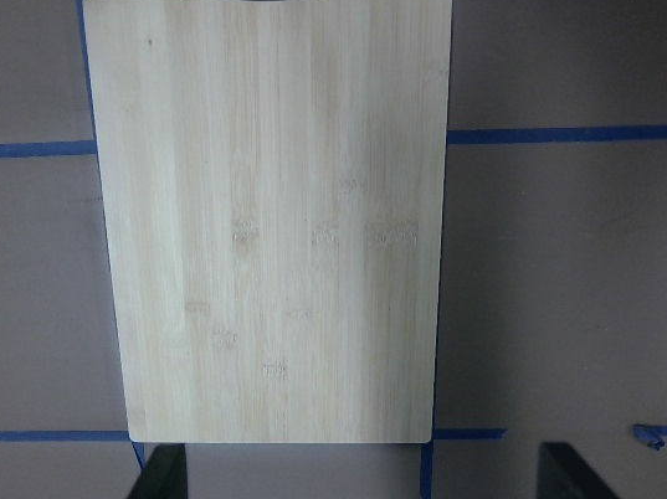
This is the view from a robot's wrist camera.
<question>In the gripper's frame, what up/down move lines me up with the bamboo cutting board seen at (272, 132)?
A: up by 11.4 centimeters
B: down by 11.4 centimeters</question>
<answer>A</answer>
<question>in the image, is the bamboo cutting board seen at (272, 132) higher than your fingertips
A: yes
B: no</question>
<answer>A</answer>
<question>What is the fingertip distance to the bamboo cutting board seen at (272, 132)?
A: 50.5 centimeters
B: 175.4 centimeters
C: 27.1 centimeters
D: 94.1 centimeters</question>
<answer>C</answer>
